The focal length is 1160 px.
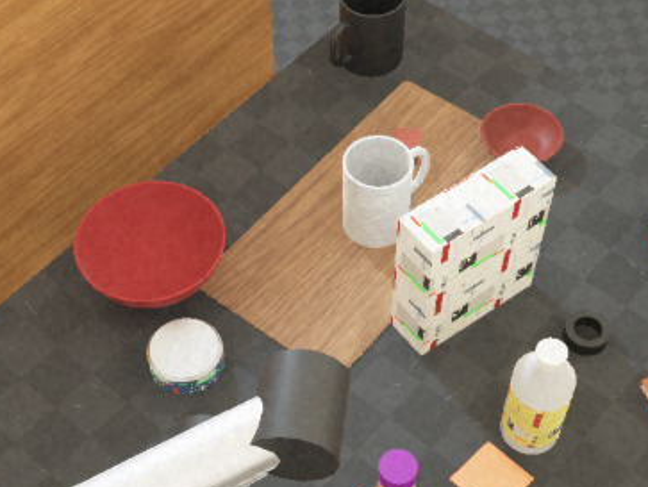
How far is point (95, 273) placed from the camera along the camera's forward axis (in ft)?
4.411

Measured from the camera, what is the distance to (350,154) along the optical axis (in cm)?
135.8

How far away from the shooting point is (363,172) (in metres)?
1.403

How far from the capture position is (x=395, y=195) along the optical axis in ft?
4.361

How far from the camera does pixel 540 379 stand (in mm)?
1138

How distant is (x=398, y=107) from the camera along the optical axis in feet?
5.047

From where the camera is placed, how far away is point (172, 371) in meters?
1.258

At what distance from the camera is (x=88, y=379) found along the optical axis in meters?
1.293

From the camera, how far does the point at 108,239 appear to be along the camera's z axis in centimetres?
138.3
